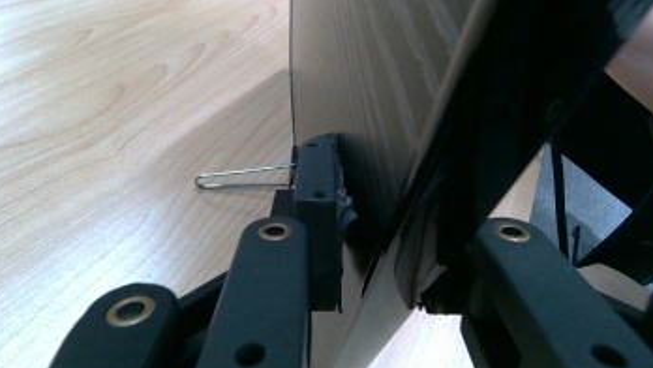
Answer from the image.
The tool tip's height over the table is 6.8 inches.
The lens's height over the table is 9.9 inches.
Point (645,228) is 1.1 inches above the table.
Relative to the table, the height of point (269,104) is 0.0 inches.
